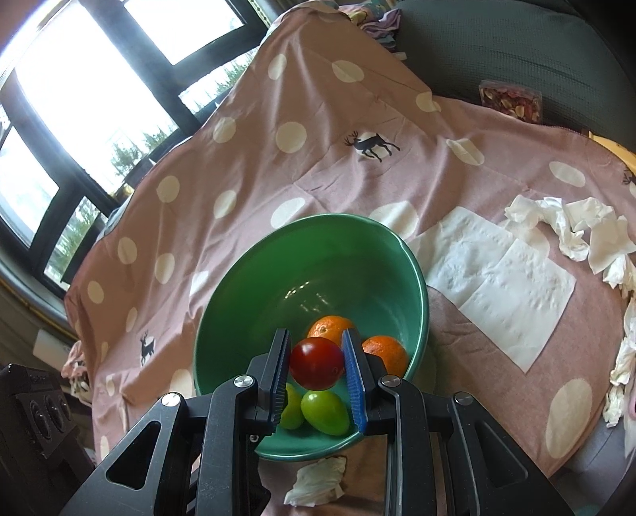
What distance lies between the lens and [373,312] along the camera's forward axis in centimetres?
22.4

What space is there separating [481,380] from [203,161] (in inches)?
25.22

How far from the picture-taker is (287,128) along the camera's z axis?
0.448 meters

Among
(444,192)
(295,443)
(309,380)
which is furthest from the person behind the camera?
(444,192)

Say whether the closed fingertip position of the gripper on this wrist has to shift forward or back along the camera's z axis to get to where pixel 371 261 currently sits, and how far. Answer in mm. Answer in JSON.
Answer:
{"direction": "forward", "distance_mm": 100}

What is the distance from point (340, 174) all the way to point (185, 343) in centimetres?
37.4

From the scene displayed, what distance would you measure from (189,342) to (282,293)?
0.571ft

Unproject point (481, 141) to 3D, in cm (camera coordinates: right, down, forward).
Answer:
(28.9, -23.0, 31.3)

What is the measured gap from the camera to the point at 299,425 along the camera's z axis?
18.6 cm

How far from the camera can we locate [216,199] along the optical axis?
498mm

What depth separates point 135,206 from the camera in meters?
0.494

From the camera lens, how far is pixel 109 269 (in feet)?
1.641

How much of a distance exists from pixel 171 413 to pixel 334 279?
8.46 inches

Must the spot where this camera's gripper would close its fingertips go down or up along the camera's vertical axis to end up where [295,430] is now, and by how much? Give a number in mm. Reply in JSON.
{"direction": "down", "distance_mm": 104}

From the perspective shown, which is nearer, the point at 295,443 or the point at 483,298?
the point at 295,443

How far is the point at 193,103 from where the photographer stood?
2.969 ft

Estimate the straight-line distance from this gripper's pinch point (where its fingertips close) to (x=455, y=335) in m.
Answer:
0.126

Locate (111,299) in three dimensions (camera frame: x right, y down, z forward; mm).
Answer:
(-590, 78, 518)

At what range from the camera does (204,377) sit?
191 millimetres

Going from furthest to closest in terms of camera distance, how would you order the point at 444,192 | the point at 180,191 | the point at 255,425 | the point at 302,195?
1. the point at 180,191
2. the point at 302,195
3. the point at 444,192
4. the point at 255,425

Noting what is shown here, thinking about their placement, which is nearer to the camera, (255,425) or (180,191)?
(255,425)

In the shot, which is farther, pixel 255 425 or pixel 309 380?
pixel 309 380

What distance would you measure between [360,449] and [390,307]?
0.423 ft

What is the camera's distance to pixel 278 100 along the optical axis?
0.434 metres

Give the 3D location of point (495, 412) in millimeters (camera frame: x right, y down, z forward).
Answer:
(136, 107, 127)

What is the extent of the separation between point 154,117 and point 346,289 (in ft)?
4.285

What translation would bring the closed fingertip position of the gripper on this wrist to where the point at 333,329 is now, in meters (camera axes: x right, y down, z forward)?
(0.012, 0.010, 0.068)
